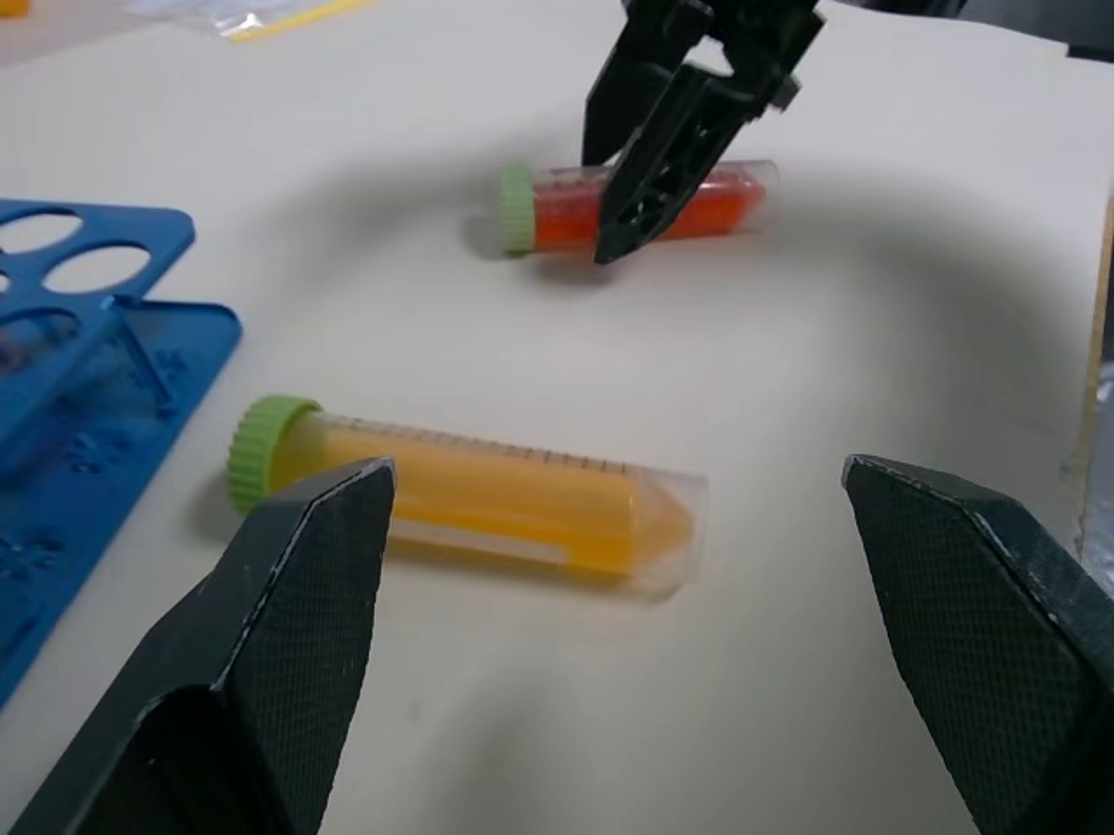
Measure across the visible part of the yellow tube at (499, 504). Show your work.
Actual span ~ 12.1 cm
Edge pixels: (230, 452), (698, 544)
Span in the image = sqrt((698 - 230)**2 + (544 - 452)**2) = 477 px
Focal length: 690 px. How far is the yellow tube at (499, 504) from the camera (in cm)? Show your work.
Depth = focal length * actual span / span in the image = 690 * 12.1 / 477 = 17.5 cm
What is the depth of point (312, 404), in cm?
18.5
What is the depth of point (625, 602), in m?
0.17
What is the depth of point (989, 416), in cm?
22.0
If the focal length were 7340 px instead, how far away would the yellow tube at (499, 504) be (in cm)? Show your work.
Depth = focal length * actual span / span in the image = 7340 * 12.1 / 477 = 186.2 cm
